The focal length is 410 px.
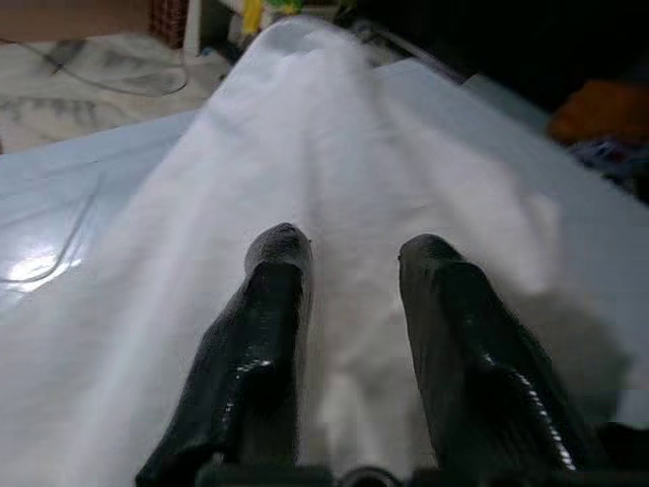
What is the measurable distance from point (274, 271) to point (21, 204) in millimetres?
206

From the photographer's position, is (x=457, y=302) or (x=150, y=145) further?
(x=150, y=145)

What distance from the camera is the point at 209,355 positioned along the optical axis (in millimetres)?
63

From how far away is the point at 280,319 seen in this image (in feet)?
0.207

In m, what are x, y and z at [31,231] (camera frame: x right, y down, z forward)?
(-0.146, -0.004, 0.202)

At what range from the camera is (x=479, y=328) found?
6.3 cm

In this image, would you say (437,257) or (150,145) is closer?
(437,257)

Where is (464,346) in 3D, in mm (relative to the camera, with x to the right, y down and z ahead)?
(21, 16, 62)

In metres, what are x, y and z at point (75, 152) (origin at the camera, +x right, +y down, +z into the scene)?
(-0.151, -0.053, 0.245)

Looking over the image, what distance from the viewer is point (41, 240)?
7.84 inches

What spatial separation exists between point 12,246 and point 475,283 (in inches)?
8.40

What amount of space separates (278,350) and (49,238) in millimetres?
194

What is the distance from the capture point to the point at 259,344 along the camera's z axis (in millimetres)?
59

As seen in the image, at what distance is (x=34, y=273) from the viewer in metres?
0.184

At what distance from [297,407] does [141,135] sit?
24.5cm

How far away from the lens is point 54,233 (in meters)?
0.204

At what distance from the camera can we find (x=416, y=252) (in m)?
0.094

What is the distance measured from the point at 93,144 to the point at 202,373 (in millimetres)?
241

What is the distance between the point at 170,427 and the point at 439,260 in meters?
0.055

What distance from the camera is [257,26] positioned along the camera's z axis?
1.505 metres
